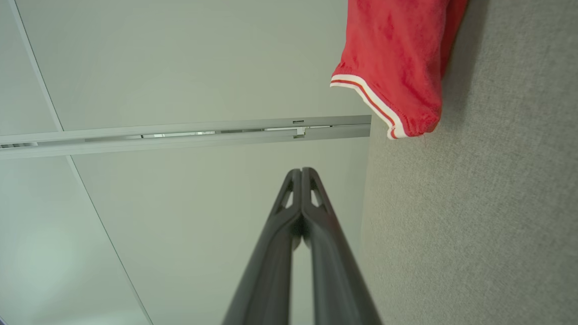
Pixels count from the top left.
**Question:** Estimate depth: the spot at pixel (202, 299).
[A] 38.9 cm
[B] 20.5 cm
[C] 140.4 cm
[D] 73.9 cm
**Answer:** D

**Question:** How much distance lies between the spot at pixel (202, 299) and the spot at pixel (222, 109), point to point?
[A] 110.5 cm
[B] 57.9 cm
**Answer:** B

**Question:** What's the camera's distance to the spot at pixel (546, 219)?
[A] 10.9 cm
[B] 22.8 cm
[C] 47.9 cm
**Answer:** A

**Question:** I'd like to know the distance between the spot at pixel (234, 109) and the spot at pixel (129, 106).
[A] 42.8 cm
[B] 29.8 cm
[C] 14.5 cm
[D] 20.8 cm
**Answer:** D

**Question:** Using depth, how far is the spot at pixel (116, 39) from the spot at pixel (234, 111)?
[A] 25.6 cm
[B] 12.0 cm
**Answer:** A

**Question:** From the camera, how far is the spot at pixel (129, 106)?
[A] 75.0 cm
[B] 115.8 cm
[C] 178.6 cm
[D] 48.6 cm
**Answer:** D

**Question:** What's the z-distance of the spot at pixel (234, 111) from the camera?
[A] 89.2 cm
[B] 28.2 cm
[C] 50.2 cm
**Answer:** C

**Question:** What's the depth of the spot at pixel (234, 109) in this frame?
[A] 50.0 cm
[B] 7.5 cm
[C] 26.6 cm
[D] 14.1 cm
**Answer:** A

